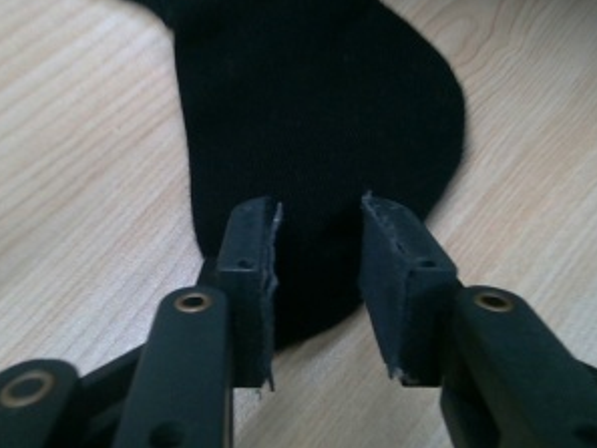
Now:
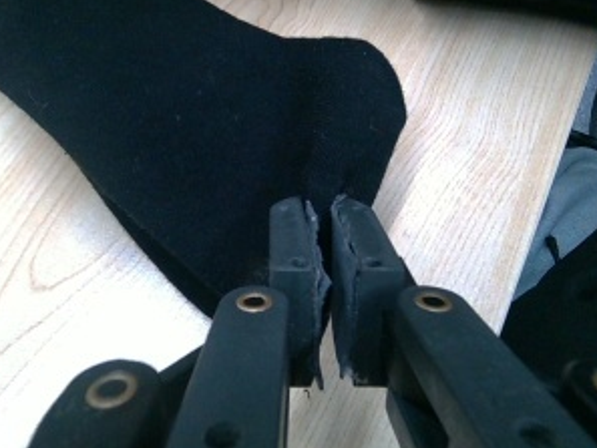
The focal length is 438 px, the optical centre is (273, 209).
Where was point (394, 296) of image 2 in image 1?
on the gripper
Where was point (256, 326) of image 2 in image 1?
on the gripper
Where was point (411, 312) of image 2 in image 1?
on the gripper
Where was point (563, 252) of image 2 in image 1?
out of view
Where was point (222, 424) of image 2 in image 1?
on the gripper
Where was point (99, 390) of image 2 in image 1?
on the gripper
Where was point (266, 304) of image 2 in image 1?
on the gripper
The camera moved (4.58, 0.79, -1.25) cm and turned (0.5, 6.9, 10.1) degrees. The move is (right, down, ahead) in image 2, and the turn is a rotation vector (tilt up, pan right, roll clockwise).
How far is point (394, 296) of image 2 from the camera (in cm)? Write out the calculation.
Same point in image 1: it moves with the camera, so can't triangulate
Estimated depth: about 7.7 cm
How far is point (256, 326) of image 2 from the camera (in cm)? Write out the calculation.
Same point in image 1: it moves with the camera, so can't triangulate
Estimated depth: about 6.7 cm
